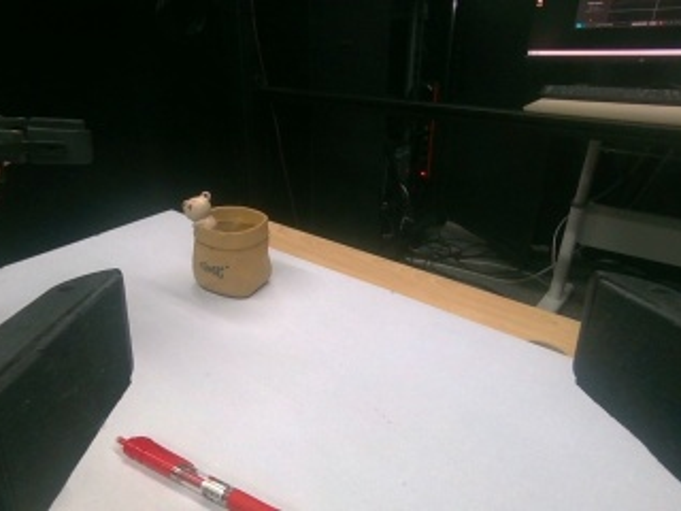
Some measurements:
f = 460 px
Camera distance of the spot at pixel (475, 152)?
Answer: around 1.97m
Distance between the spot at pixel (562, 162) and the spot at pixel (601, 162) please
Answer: around 0.20m
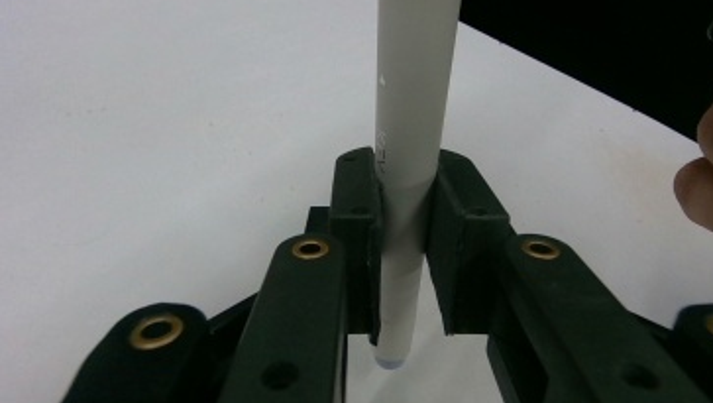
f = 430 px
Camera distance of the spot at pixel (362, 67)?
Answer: around 0.30m
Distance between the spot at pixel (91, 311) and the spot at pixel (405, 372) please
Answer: around 0.11m
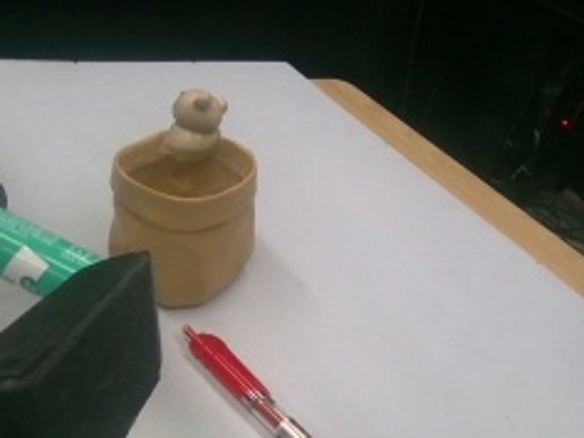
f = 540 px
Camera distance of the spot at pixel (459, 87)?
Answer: around 1.55m
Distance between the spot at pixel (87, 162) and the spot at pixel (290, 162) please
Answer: around 0.17m
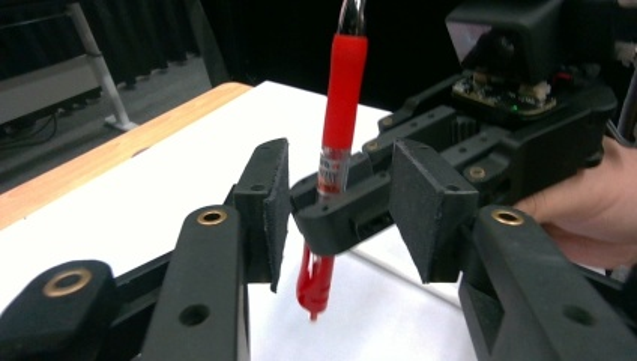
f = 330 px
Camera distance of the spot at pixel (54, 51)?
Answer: around 1.67m
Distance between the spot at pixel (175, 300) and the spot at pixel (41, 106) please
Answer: around 1.81m
